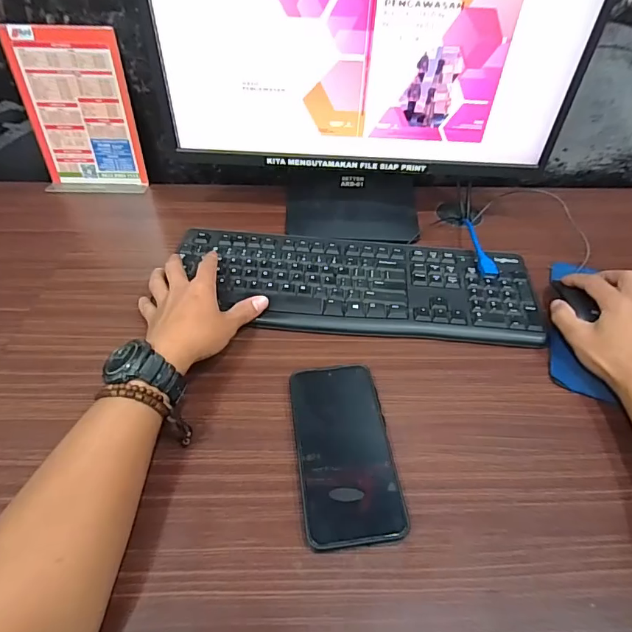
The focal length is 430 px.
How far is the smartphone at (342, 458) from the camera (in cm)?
37.2
